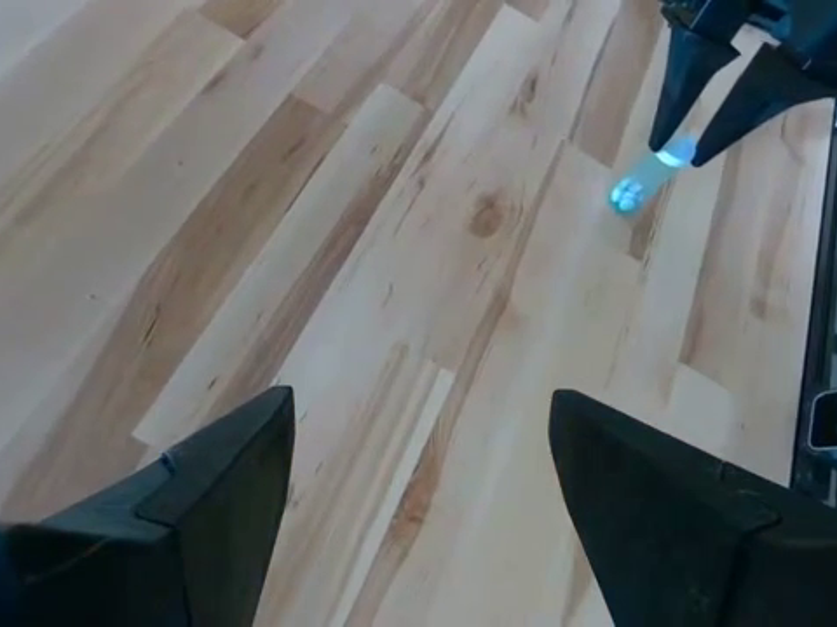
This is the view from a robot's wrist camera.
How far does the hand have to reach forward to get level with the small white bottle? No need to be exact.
about 28 cm
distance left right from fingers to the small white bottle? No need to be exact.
17 cm right
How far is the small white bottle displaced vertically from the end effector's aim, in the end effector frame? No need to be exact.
2 cm up
